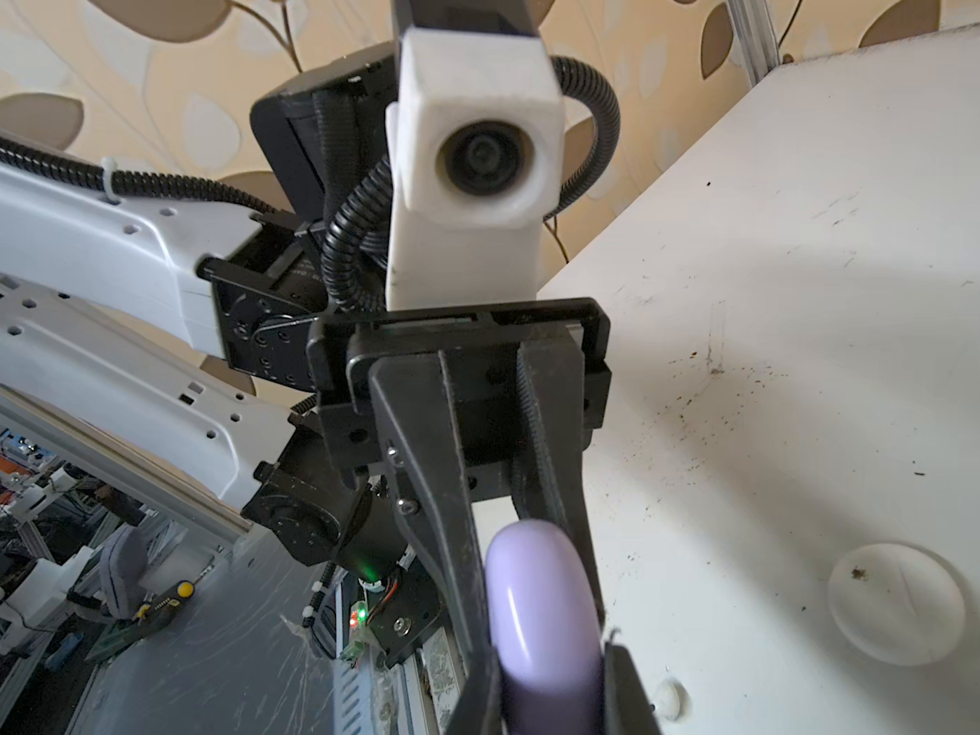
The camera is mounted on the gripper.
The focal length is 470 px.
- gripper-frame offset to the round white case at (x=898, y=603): Right: 6.3 inches / down: 3.2 inches / forward: 3.7 inches
